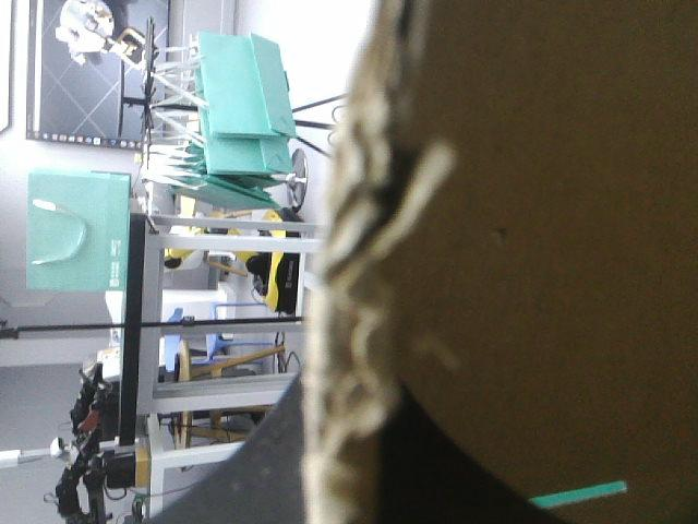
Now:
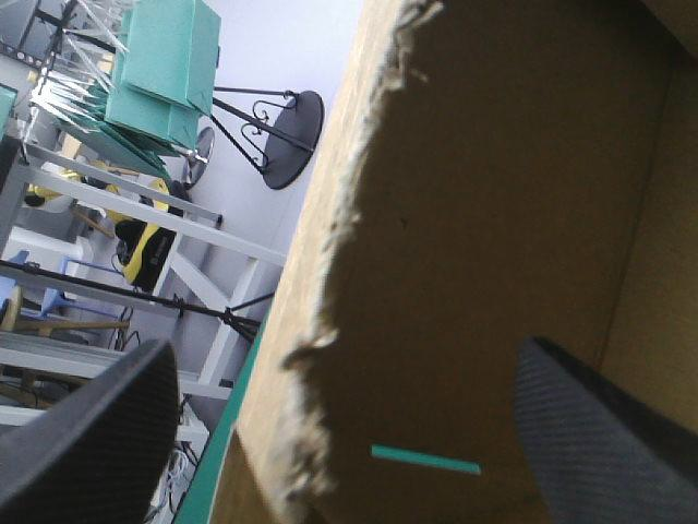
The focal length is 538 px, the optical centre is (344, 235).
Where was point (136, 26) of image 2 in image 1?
[208, 80]
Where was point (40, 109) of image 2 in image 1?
[153, 183]
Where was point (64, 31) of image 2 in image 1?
[151, 106]
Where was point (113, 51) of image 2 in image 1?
[196, 109]
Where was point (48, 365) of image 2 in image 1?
[228, 405]
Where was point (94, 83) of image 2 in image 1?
[189, 143]
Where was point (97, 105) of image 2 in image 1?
[198, 161]
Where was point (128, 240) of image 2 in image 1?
[260, 273]
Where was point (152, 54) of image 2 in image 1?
[228, 98]
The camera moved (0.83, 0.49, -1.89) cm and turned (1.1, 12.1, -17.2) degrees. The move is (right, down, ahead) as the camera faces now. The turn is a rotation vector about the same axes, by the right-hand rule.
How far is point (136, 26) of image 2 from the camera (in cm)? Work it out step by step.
Same point in image 1: (208, 80)
Lens distortion: small
With the camera's turn undone = (208, 80) rotated by (-1.1, -12.1, 17.2) degrees = (137, 28)
Disparity in y = 28 − 26 = 2 px, too small to triangulate
Estimated depth ≈ 193.7 cm
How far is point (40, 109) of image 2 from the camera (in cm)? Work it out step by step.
Same point in image 1: (153, 183)
Lens distortion: small
With the camera's turn undone = (153, 183) rotated by (-1.1, -12.1, 17.2) degrees = (41, 111)
Disparity in y = 111 − 109 = 2 px, too small to triangulate
Estimated depth ≈ 201.5 cm
